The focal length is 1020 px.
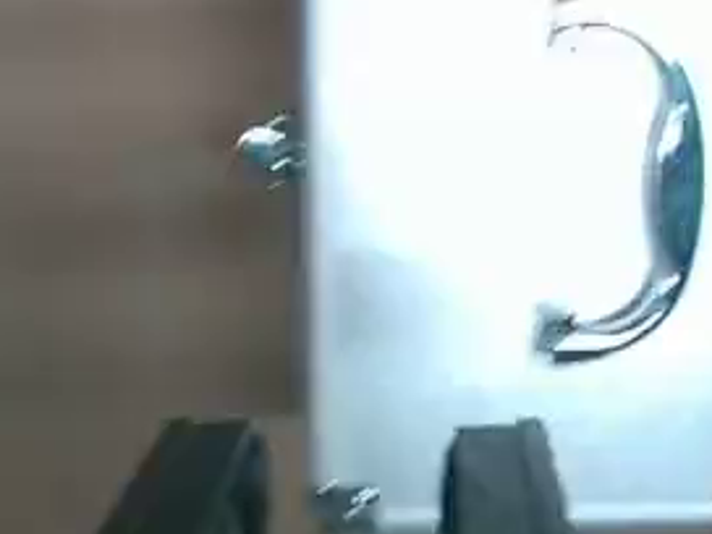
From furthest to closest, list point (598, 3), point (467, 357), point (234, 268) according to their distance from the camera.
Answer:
1. point (234, 268)
2. point (467, 357)
3. point (598, 3)

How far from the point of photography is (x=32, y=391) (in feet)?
1.65

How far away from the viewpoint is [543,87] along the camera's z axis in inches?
13.69

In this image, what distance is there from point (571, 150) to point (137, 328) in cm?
23.8

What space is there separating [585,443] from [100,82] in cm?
26.4

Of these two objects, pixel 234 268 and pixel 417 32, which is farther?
pixel 234 268

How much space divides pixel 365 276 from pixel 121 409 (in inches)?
7.55

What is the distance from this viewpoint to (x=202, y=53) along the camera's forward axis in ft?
1.51

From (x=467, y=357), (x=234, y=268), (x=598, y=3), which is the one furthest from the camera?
(x=234, y=268)

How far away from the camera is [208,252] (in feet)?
1.58

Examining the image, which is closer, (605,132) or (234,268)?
(605,132)

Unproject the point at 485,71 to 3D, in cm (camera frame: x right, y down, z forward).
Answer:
(4.5, -6.8, 34.7)

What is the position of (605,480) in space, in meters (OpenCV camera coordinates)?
(0.092, 0.077, 0.376)

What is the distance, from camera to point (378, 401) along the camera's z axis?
375mm

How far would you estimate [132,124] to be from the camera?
1.534 feet

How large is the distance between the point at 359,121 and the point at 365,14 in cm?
3.7

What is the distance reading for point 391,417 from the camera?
0.38m

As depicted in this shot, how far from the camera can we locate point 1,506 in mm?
517

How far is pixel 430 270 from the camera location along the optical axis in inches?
14.34

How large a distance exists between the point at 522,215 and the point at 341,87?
78 mm

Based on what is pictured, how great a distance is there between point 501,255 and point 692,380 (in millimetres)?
82

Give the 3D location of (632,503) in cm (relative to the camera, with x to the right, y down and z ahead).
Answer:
(10.1, 8.6, 37.5)
